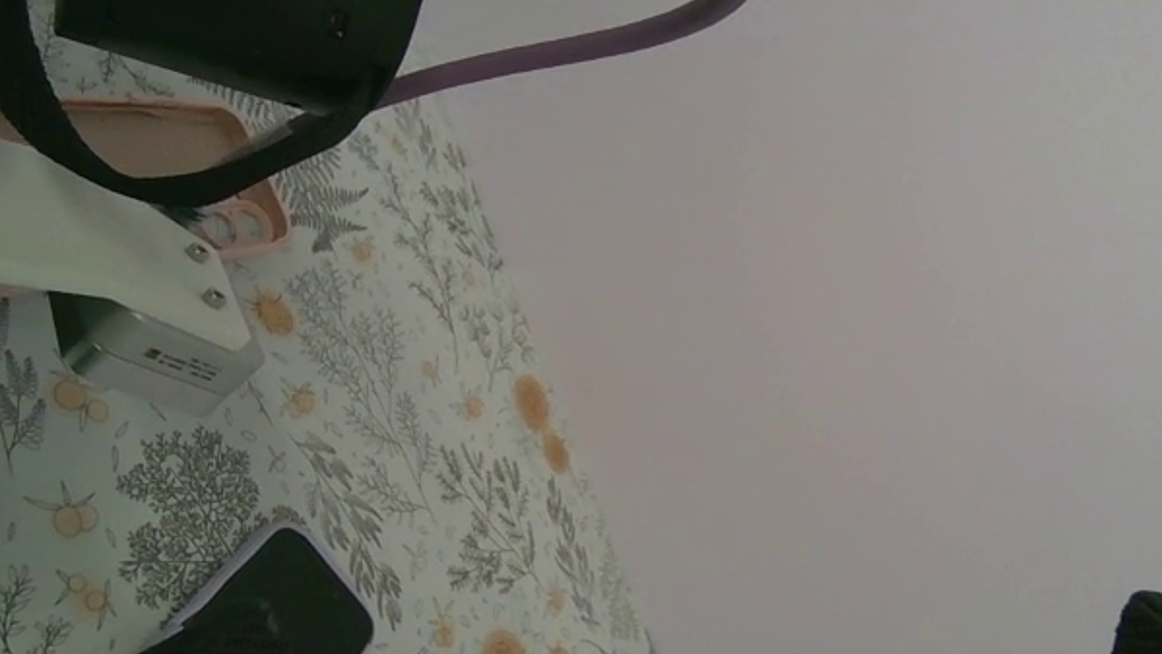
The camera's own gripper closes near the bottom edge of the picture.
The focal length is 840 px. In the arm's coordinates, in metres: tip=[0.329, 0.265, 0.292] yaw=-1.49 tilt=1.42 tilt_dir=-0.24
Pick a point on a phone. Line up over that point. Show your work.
Phone: pixel (278, 573)
Spot straight below the gripper: left of the image
Error right in the image ≈ 0.114 m
Error up in the image ≈ 0.134 m
Image right, in the arm's axes = (cos(yaw), sin(yaw)) = (cos(-1.49), sin(-1.49)) = (0.081, -0.997)
Image up, in the arm's axes = (-sin(yaw), cos(yaw)) = (0.997, 0.081)
Move = error right · image right + error up · image up = 0.114 · (0.081, -0.997) + 0.134 · (0.997, 0.081) = (0.143, -0.103) m
Target = tip + move = (0.329, 0.265) + (0.143, -0.103) = (0.472, 0.162) m
Length of the move = √(0.143² + (-0.103)²) = 0.176 m
Lined up to begin with (within 0.02 m)? 0.176 ≥ 0.02, so no
